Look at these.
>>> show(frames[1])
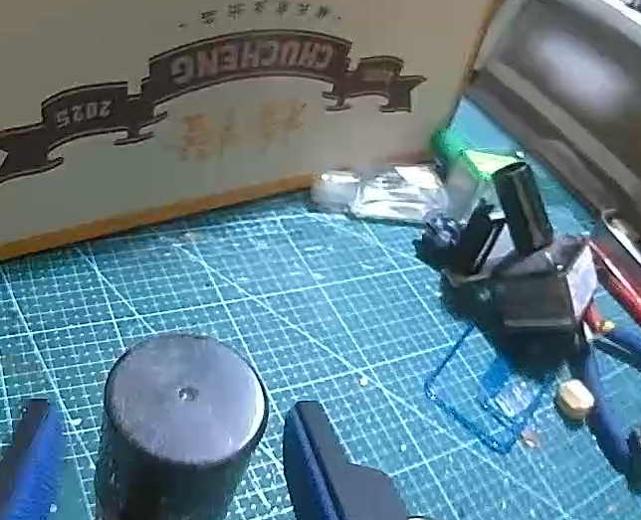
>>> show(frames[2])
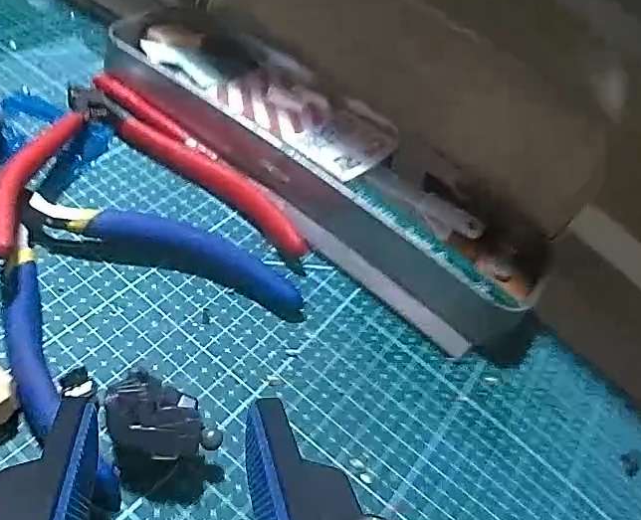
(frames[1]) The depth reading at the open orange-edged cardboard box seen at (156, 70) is 23.4 cm.
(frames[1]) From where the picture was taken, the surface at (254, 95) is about 27.9 cm away.
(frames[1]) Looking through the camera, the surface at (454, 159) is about 37.1 cm away.
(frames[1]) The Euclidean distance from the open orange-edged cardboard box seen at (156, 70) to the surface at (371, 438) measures 17.2 cm.
